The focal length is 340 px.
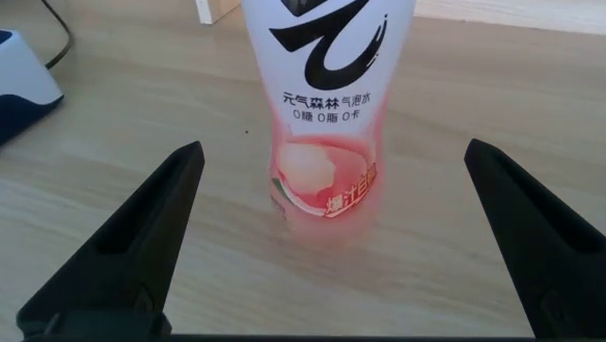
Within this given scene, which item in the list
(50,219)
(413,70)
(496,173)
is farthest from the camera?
(413,70)

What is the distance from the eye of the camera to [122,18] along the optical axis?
1.561 ft

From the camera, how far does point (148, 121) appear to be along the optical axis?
30.1 centimetres

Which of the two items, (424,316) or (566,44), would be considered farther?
(566,44)

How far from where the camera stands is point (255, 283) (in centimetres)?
18.9

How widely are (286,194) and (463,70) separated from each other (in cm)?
26.9

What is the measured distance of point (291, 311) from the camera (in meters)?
0.178

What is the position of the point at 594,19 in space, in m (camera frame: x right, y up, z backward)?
(0.333, 0.173, -0.374)

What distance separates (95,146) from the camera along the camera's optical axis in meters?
0.280

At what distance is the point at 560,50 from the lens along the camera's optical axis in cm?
36.3

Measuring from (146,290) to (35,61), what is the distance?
31.6cm

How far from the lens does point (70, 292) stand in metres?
0.066

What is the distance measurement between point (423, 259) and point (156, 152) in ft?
0.693

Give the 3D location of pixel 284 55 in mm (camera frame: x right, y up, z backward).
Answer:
(-6, 37, -108)

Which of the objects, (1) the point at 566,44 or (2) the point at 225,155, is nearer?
(2) the point at 225,155

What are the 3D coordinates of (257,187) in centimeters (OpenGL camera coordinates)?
(-3.2, -1.2, -23.9)

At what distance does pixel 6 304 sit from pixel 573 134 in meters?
0.402

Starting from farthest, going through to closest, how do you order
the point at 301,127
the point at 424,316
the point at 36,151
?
the point at 36,151, the point at 424,316, the point at 301,127

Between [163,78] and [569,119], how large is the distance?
38.3 centimetres

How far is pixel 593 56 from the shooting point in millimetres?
351

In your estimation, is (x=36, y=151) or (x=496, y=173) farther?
(x=36, y=151)

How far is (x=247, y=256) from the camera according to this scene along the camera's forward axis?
7.94 inches

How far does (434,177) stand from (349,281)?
10.3 cm
